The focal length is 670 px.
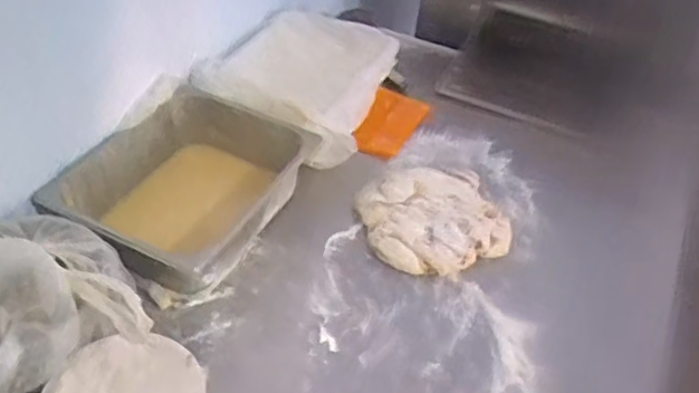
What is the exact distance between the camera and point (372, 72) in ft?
4.132

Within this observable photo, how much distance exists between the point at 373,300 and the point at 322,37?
1.867 feet

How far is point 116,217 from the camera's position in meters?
1.001

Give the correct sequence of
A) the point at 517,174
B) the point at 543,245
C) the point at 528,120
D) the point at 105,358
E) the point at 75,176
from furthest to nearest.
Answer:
1. the point at 528,120
2. the point at 517,174
3. the point at 543,245
4. the point at 75,176
5. the point at 105,358

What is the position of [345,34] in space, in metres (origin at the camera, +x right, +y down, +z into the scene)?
(-0.007, -0.305, 1.267)

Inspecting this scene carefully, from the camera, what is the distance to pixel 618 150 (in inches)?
55.94

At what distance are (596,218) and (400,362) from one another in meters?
0.735

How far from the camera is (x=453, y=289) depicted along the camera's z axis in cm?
95.3

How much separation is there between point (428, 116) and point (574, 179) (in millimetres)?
372

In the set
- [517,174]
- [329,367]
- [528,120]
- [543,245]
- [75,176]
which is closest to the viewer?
[329,367]

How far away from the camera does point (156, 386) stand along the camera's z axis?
0.740 metres

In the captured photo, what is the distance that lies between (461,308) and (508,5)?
96.7 cm

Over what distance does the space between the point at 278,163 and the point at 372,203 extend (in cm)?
18.9

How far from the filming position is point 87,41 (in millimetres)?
1043

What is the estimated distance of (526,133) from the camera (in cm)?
131.3

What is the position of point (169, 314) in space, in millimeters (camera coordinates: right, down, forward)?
(-236, 154, 883)

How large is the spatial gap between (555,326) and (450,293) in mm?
171

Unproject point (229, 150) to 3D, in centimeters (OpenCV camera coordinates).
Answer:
(-20.3, -7.8, 114.1)

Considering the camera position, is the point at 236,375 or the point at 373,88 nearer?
the point at 236,375

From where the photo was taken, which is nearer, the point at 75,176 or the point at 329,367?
the point at 329,367

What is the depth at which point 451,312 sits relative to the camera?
930mm

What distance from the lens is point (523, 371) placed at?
0.882 meters

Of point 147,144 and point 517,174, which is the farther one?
point 517,174
